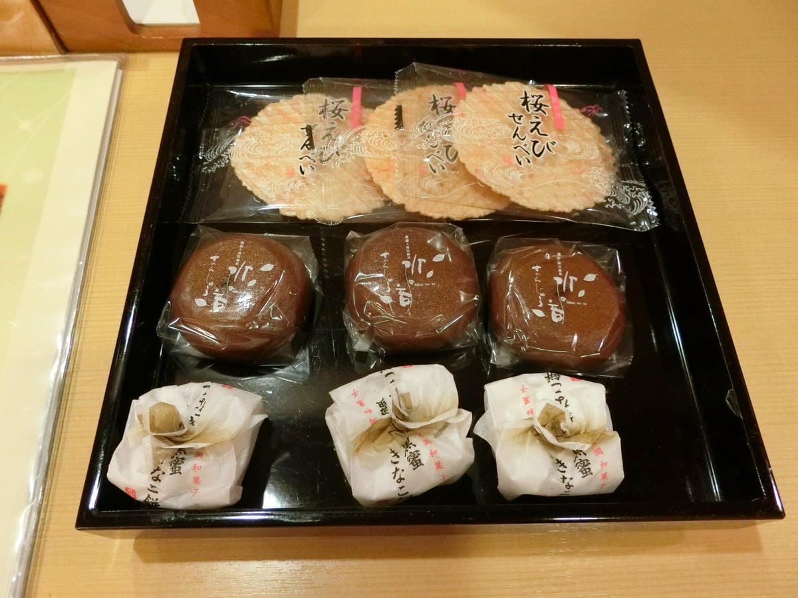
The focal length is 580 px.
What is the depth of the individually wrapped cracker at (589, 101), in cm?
30.6
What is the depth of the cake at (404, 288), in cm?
26.8
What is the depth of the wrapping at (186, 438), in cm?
23.1
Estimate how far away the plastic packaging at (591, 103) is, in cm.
30.6
